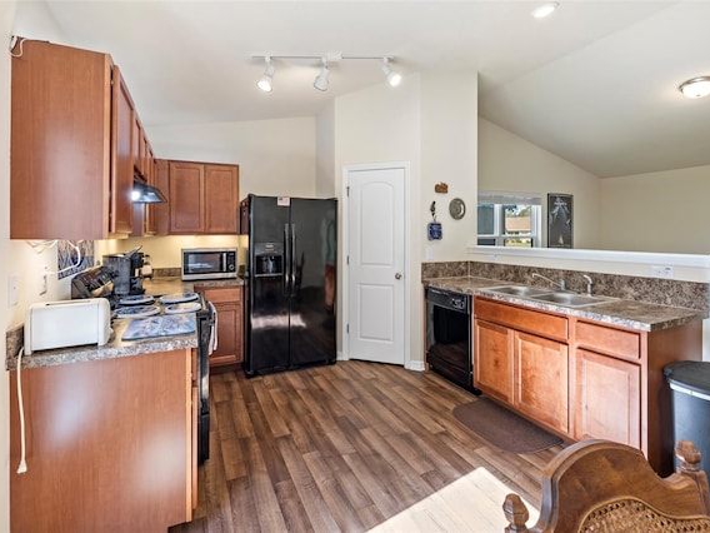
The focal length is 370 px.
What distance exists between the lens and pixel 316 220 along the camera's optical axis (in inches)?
154

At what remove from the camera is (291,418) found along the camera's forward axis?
2835 millimetres

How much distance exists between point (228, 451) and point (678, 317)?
2777 mm

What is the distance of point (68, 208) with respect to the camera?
1.56 m

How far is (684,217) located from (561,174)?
1.64 metres

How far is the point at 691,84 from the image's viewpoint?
3381 mm

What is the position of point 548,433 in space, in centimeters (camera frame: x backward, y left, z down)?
(-261, -134, 116)

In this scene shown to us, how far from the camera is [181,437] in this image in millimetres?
1698

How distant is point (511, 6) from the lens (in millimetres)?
2689

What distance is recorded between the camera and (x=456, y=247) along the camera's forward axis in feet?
13.1

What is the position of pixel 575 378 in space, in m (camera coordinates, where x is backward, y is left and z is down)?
(-2.34, -1.38, 0.70)

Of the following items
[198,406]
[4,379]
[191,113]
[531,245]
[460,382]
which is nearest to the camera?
[4,379]

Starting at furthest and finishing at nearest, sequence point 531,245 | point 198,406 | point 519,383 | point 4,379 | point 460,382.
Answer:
point 531,245, point 460,382, point 519,383, point 198,406, point 4,379

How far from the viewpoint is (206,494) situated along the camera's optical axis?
1.98 m

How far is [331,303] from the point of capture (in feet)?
13.2

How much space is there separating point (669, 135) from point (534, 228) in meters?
1.87

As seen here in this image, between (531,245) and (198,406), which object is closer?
(198,406)

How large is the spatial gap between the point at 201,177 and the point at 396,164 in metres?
2.13

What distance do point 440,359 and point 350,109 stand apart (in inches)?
109

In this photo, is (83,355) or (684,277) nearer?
(83,355)

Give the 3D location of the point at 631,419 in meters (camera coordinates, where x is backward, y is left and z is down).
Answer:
(-2.04, -1.51, 0.83)

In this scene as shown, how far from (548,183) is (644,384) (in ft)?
14.3

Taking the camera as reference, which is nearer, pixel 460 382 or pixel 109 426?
pixel 109 426
